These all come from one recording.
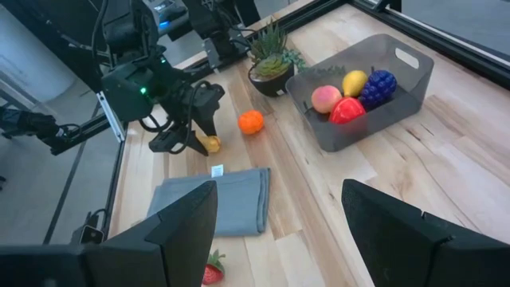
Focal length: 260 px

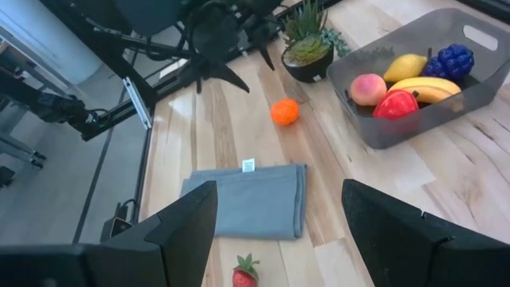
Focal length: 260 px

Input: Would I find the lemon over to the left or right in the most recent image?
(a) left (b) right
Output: b
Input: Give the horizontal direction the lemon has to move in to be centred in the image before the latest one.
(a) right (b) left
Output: b
